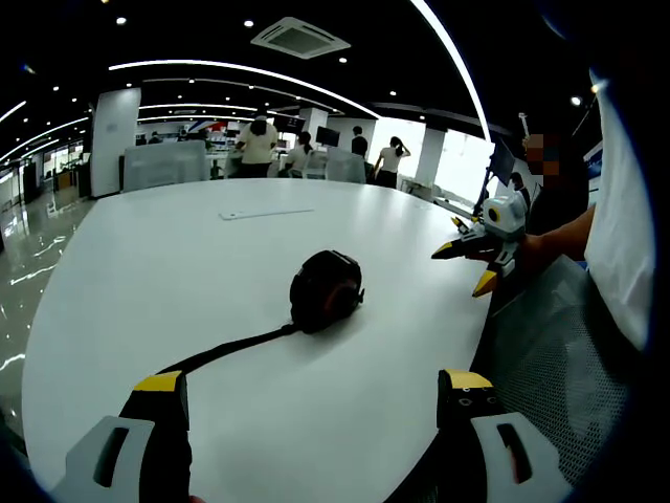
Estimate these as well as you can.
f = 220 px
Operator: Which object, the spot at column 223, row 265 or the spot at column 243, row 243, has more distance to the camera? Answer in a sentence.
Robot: Out of the spot at column 223, row 265 and the spot at column 243, row 243, the one further from the camera is the spot at column 243, row 243.
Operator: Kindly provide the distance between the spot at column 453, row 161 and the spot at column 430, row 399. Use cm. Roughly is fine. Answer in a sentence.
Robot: The straight-line distance between the spot at column 453, row 161 and the spot at column 430, row 399 is 599cm.
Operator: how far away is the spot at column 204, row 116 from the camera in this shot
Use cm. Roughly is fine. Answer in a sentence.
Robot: In this image, the depth of the spot at column 204, row 116 is roughly 498cm.
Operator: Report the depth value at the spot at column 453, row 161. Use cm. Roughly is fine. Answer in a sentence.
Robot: In this image, the depth of the spot at column 453, row 161 is roughly 450cm.
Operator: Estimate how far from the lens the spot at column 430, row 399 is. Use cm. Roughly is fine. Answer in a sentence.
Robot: Along the camera's viewing axis, the spot at column 430, row 399 is 19cm out.
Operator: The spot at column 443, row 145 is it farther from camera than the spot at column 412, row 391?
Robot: yes
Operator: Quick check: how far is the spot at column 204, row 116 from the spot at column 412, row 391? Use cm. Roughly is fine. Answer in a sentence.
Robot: The distance from the spot at column 204, row 116 to the spot at column 412, row 391 is 767cm.
